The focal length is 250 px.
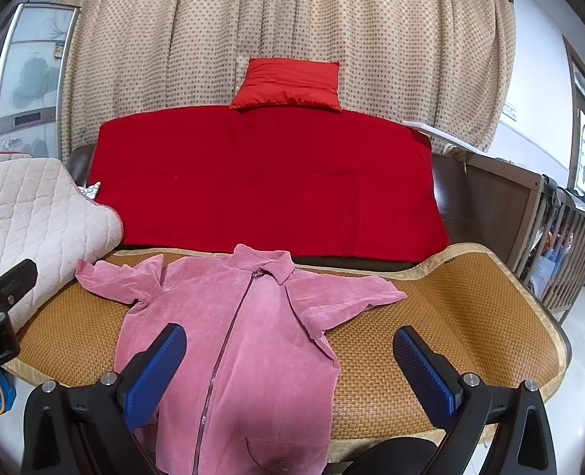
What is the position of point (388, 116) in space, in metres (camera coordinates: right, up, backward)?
(0.522, 0.665, -1.168)

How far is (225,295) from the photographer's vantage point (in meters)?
0.574

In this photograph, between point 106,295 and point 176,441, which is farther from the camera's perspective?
point 106,295

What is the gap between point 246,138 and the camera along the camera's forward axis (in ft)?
2.917

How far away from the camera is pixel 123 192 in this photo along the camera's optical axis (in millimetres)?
846

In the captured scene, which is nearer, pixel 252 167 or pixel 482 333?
pixel 482 333

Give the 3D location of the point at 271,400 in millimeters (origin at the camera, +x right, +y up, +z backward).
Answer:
(-36, -277, -357)

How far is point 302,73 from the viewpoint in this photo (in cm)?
99.2

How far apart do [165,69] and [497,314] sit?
168.3cm

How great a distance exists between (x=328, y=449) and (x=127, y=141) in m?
1.256

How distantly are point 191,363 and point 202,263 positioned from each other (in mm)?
331

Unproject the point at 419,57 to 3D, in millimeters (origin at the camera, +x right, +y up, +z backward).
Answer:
(701, 1002, -972)

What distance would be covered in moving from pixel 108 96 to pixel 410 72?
1695 mm

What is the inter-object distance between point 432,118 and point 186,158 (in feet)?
4.397

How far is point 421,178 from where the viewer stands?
0.931 metres

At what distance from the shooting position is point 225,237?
840 mm

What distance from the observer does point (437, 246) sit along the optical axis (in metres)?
0.872

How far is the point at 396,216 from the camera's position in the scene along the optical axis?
890 mm

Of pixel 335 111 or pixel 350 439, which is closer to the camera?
pixel 350 439

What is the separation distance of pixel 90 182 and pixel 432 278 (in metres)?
1.509

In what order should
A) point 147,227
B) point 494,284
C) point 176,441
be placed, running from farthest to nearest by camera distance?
point 147,227 > point 494,284 > point 176,441

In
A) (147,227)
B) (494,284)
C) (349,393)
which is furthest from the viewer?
(147,227)

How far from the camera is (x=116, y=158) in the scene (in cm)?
86.7
